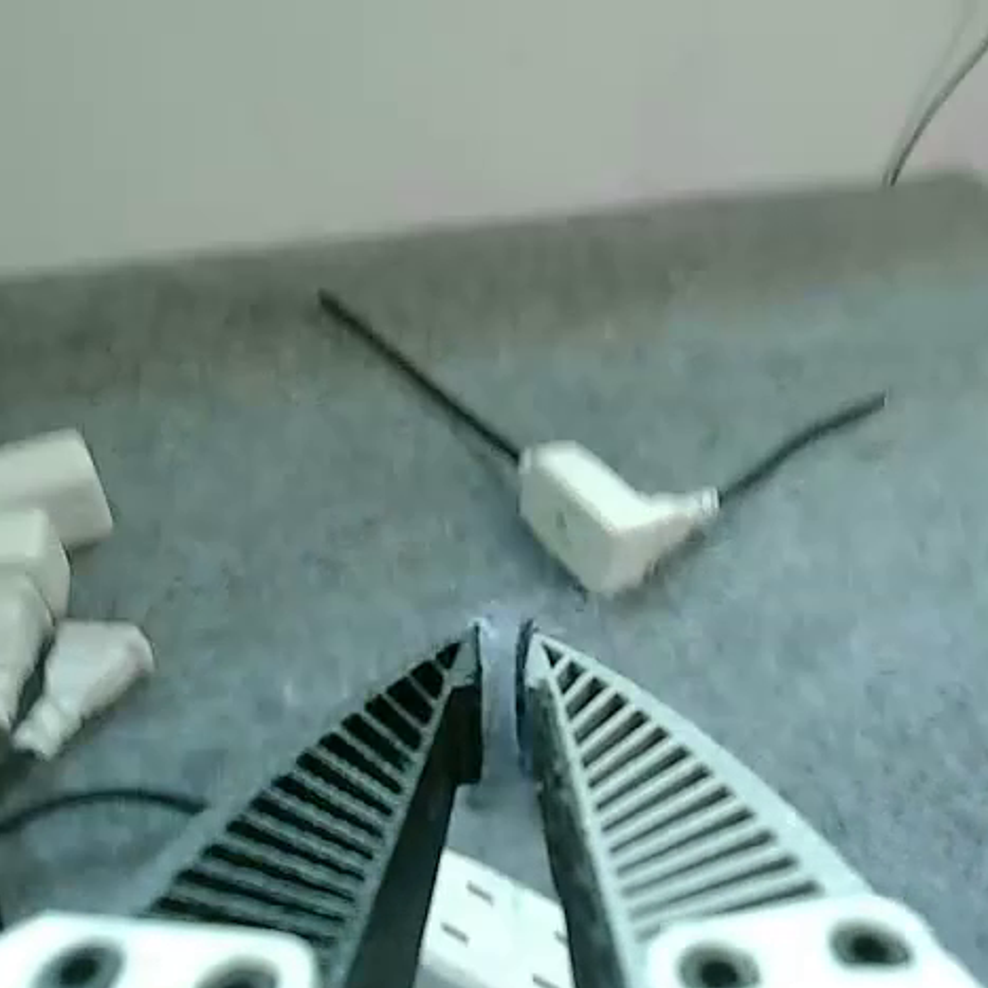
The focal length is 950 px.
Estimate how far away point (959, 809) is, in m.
0.262
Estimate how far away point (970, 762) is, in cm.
27.4
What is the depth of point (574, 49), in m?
0.458
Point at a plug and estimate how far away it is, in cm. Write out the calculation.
Location: (98, 656)
Opposite edges: (48, 654), (98, 712)
Apparent span = sqrt((98 - 48)**2 + (712 - 654)**2) = 77 px
Actual span ~ 2.0 cm
Distance from the camera = focal length * actual span / apparent span = 950 * 2.0 / 77 = 24.7 cm
